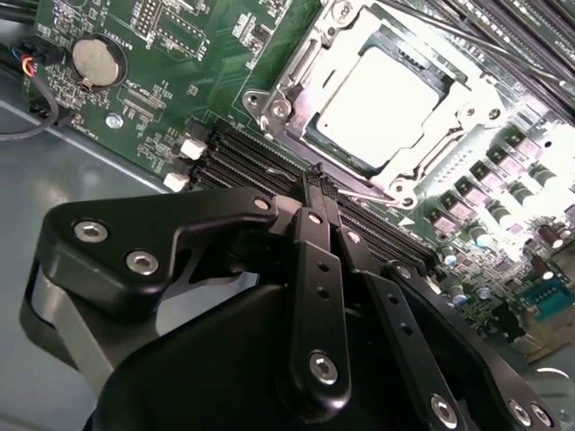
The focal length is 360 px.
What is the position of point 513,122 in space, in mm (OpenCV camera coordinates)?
(104, -42, 161)

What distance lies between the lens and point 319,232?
114mm

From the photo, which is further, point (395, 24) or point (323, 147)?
point (323, 147)

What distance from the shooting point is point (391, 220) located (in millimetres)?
193

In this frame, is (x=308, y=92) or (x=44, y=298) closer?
(x=44, y=298)

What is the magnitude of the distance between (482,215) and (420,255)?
3.9 cm

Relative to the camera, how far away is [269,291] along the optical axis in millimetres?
87

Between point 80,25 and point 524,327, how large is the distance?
0.911 feet

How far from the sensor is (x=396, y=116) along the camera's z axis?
155mm

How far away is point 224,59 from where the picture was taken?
15.5cm

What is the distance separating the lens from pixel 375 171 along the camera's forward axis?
173 millimetres

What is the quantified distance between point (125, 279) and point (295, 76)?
115 mm

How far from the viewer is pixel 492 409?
7.7cm

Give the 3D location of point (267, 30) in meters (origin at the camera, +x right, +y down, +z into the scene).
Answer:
(-0.008, -0.077, 0.148)

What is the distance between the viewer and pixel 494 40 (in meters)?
0.142

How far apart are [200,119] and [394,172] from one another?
3.80 inches

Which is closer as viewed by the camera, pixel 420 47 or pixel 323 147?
pixel 420 47
